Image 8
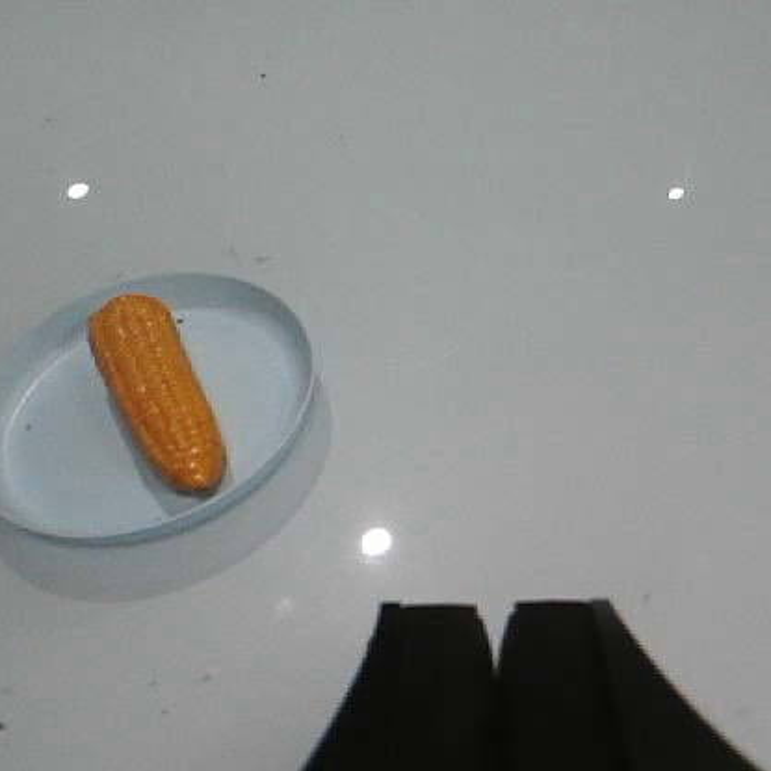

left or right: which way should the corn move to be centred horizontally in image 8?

right

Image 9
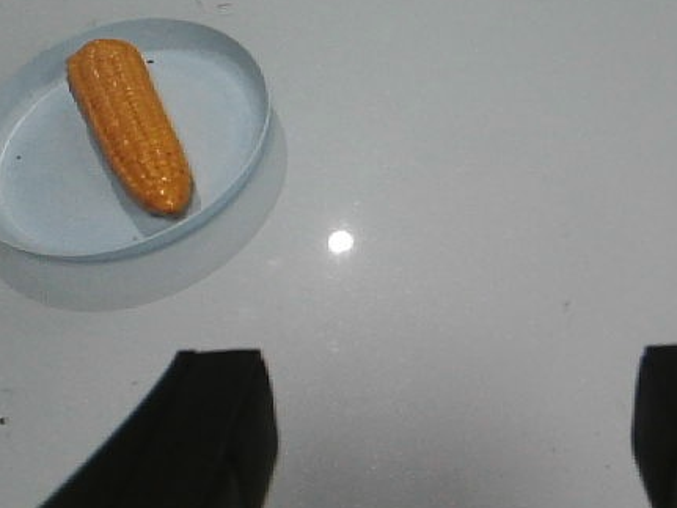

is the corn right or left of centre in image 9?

left

